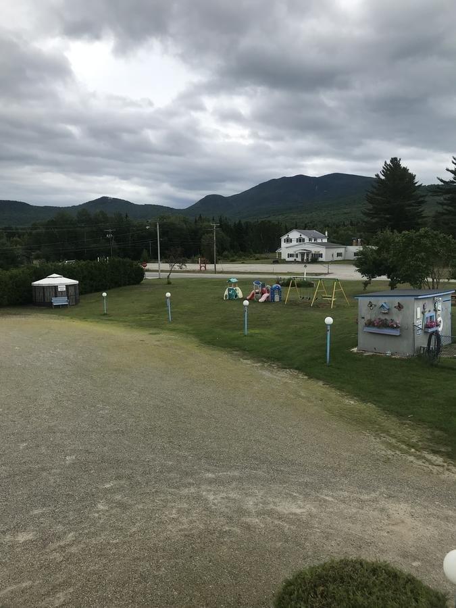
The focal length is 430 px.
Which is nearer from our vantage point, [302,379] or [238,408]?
[238,408]

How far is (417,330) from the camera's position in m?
13.4

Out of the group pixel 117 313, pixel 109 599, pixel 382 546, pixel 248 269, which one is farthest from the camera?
pixel 248 269

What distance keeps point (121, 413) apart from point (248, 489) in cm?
415

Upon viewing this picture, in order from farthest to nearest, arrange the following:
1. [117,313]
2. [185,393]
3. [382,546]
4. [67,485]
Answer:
[117,313] → [185,393] → [67,485] → [382,546]

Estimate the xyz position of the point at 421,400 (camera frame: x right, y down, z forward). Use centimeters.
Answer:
(463, 232, 1017)

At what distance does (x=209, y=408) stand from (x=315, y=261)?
213ft

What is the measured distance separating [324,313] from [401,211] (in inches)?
2037

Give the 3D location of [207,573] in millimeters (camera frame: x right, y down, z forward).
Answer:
(-204, 2715, 4281)

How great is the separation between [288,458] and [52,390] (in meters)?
6.56

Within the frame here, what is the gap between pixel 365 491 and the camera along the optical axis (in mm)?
6160

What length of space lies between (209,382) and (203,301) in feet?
56.0

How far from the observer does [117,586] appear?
13.5 feet

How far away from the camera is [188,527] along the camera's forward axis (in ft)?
16.6

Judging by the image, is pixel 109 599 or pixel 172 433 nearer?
pixel 109 599

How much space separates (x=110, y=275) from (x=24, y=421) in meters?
32.1

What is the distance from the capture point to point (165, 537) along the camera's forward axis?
4.88 m

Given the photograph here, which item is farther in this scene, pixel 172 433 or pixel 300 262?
pixel 300 262

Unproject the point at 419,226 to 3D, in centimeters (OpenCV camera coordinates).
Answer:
(2953, -1190, 6550)

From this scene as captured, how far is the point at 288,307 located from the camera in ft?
81.6

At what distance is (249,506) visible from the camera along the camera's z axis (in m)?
5.60

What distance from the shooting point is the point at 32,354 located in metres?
15.0

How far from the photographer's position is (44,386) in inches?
442
